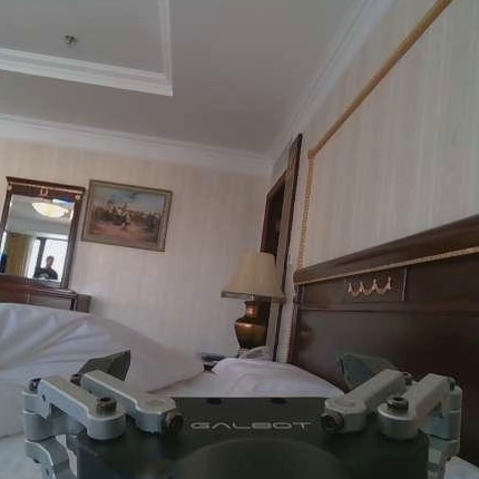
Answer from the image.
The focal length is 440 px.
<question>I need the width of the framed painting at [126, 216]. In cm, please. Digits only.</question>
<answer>78.3</answer>
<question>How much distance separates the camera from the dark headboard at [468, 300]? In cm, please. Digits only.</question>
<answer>98.3</answer>
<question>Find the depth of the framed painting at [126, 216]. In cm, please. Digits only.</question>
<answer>417.9</answer>
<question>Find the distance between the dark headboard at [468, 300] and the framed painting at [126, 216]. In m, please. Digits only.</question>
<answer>3.533</answer>
